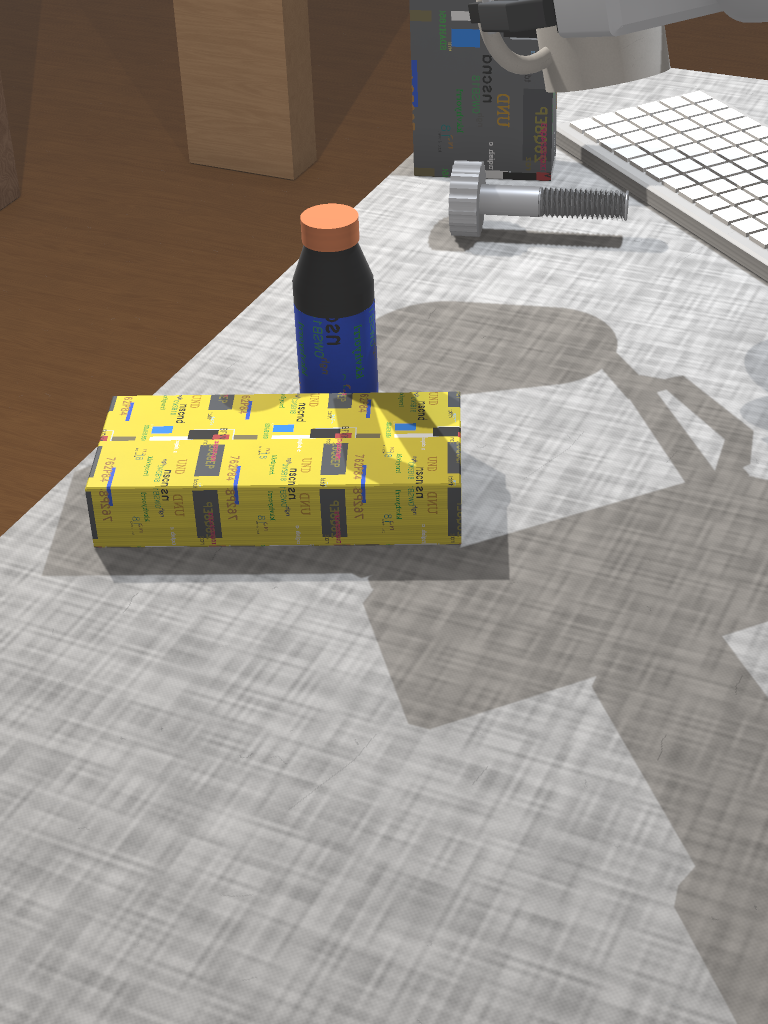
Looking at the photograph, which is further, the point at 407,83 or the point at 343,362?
the point at 407,83

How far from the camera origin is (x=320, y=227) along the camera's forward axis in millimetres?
917

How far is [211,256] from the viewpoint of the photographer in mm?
2656

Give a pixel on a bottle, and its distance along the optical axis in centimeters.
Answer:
[334,305], 93.3 centimeters

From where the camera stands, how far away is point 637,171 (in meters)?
1.210

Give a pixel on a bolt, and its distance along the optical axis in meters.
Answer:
(519, 200), 1.146 meters

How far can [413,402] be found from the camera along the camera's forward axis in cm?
93.2

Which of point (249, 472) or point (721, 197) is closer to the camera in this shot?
point (249, 472)

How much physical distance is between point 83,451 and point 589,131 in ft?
3.651

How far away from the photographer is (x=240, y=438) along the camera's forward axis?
909 millimetres

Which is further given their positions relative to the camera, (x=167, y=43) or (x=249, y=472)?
(x=167, y=43)

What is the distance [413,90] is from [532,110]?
81 mm

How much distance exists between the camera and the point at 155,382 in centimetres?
236.1

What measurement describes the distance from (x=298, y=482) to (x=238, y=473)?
3.1 cm

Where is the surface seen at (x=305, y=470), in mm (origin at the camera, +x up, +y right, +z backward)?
(20, -38, -882)

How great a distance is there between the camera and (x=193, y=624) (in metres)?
0.844

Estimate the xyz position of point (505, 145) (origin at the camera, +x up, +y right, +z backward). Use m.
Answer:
(0.249, 0.082, -1.225)

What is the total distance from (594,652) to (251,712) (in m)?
0.157

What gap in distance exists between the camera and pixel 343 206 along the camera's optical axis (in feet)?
3.073
